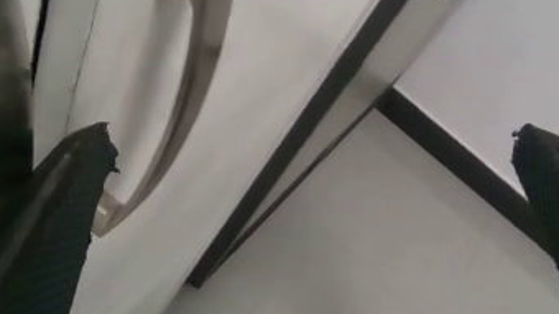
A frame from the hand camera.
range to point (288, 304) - 1.08m.
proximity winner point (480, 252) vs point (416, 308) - Point (416, 308).
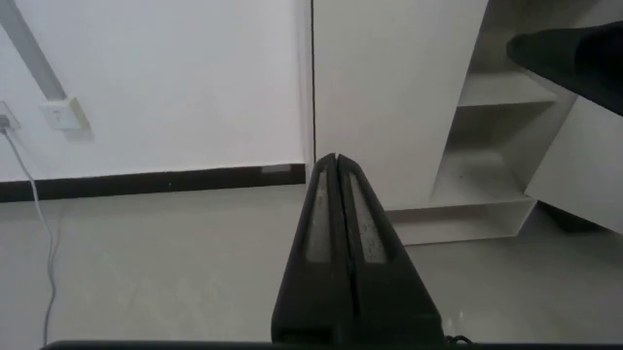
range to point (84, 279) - 0.79m.
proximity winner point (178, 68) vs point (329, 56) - Point (329, 56).
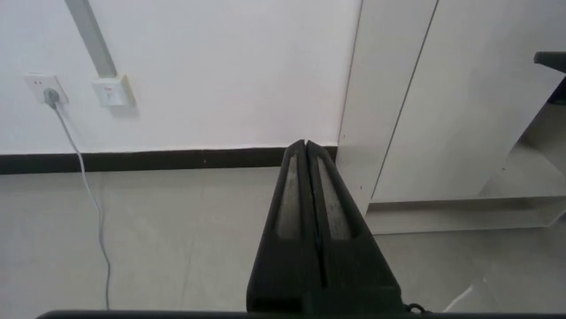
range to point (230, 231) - 0.79m.
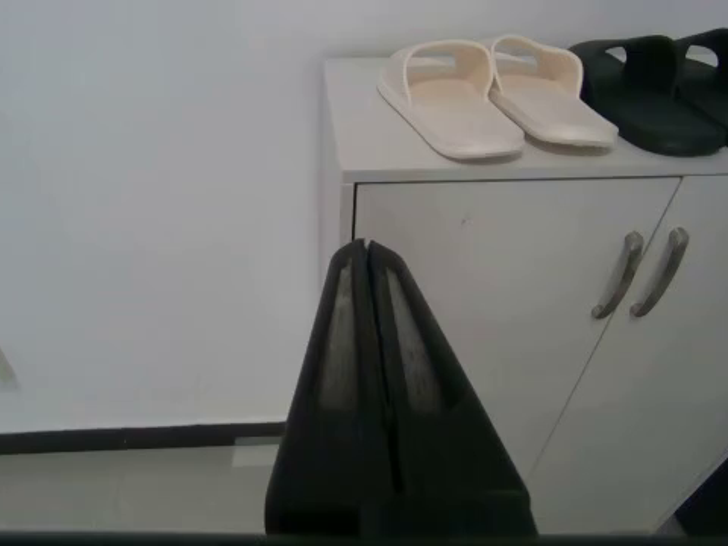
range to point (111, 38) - 0.57m.
